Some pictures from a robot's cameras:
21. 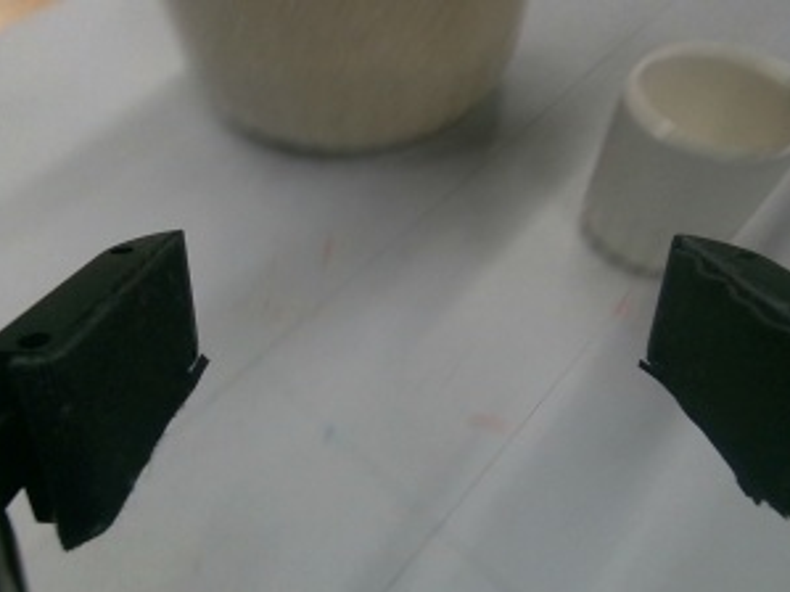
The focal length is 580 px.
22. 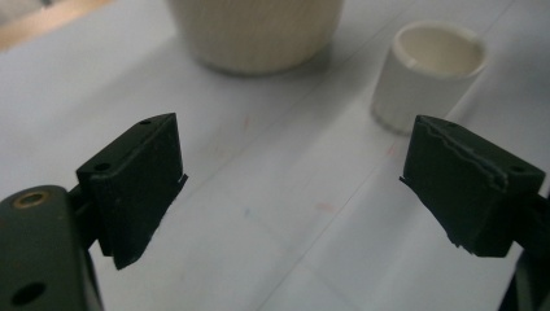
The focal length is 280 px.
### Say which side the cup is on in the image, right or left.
right

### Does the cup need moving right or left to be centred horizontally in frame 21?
left

